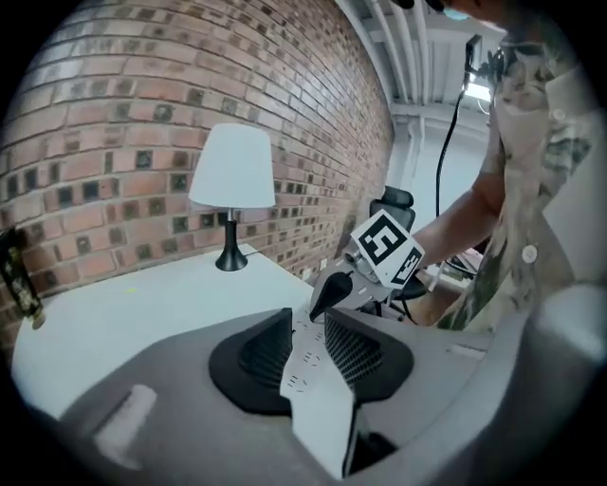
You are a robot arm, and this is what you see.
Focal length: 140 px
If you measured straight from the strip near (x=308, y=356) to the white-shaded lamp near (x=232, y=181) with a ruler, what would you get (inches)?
~13.1 inches

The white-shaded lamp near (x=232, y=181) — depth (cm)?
~24.3 centimetres

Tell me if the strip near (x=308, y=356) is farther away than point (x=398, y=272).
Yes

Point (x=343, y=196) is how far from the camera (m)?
~1.095 metres

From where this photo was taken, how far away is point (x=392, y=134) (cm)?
~189.1 centimetres

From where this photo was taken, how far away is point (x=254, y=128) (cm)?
~23.5 centimetres

